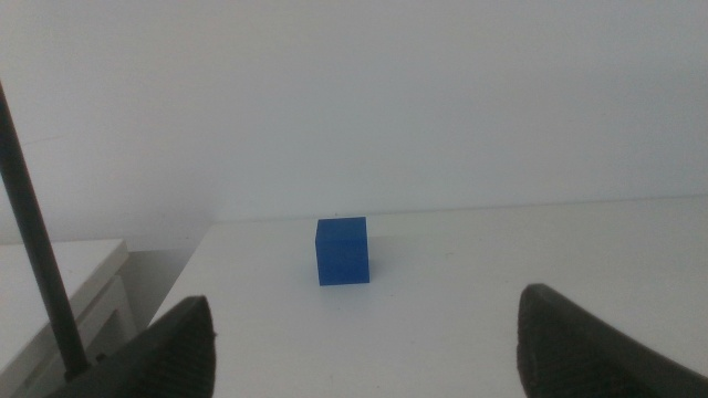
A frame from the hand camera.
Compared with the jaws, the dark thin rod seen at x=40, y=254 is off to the left.
